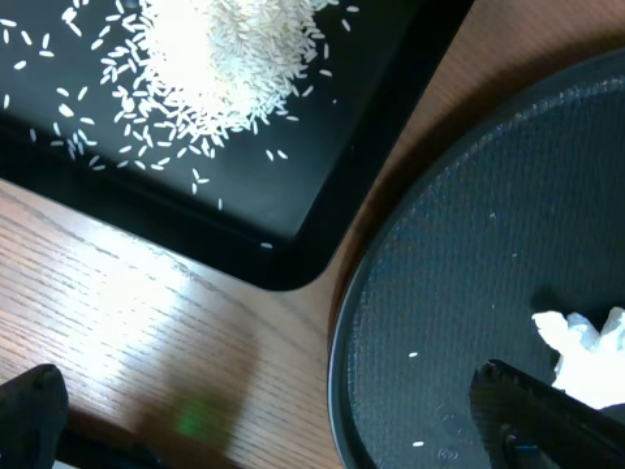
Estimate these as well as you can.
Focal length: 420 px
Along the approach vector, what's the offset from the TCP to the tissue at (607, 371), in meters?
0.119 m
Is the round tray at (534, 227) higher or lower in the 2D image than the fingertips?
Higher
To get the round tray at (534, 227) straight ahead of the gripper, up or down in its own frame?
Down
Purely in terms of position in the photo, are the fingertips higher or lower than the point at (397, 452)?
Higher
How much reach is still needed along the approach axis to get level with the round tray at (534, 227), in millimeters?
152 mm
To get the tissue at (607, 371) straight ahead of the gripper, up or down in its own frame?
Down
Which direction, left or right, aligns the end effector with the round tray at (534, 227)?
Right
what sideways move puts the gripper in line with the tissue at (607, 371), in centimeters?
Right 20.3 cm
